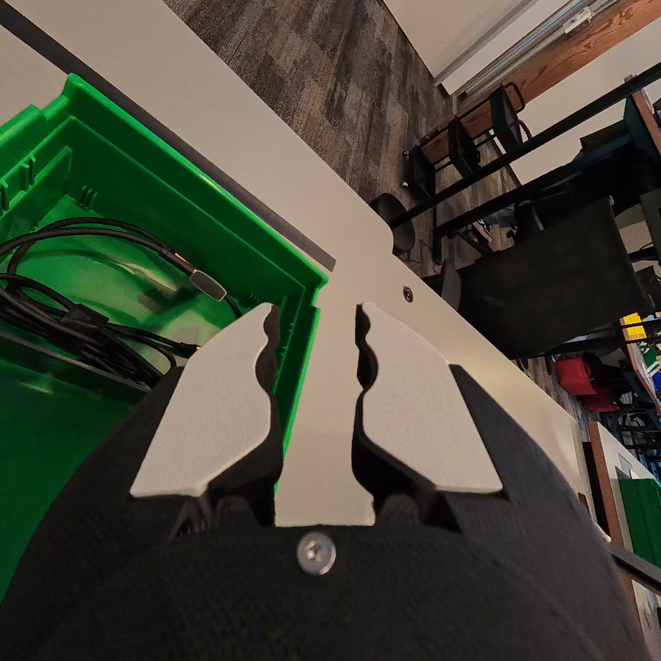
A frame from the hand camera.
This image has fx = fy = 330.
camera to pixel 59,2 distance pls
Roughly 27.9 cm.

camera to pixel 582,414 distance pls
Roughly 421.3 cm.

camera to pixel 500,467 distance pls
Roughly 6.8 cm.

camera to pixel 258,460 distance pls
Roughly 7.0 cm.

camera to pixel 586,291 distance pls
Roughly 105.5 cm.

